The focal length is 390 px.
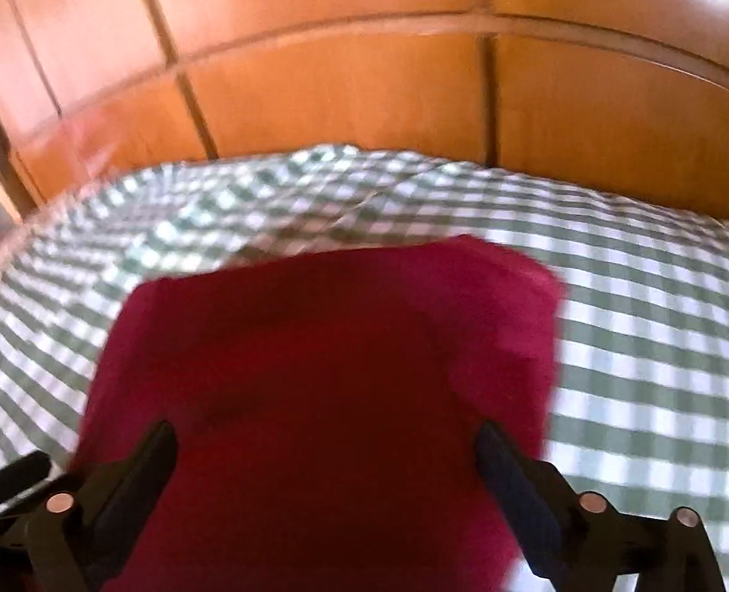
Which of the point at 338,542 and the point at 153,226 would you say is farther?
the point at 153,226

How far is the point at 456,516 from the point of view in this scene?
0.12 m

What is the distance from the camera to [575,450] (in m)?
0.16

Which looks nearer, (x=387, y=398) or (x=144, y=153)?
(x=387, y=398)

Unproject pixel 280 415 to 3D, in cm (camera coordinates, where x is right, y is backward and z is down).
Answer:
(-3.5, -15.6, 5.1)

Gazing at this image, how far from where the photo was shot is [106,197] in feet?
1.56

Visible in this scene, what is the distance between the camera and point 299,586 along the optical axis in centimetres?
10.5

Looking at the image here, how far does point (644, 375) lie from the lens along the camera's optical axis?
17.5 cm

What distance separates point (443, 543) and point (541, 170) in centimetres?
36.8

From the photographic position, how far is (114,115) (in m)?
0.49

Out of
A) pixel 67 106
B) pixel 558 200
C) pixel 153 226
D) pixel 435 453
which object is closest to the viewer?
pixel 435 453

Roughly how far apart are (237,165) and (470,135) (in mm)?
273

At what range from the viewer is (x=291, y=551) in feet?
0.38

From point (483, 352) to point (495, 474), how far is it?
0.276ft

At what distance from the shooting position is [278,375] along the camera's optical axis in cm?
17.1

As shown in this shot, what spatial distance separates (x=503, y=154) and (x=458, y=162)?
0.189 feet

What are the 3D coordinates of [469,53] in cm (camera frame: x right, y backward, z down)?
(10.4, -30.4, -22.9)

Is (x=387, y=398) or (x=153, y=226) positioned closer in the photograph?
(x=387, y=398)

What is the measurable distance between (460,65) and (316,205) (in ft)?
0.65

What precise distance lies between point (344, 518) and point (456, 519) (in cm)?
4.1

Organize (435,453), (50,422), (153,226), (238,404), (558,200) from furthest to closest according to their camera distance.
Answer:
1. (153,226)
2. (558,200)
3. (50,422)
4. (238,404)
5. (435,453)

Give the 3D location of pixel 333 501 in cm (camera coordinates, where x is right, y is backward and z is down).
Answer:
(-1.0, -12.8, 7.6)

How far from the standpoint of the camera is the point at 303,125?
43.2cm
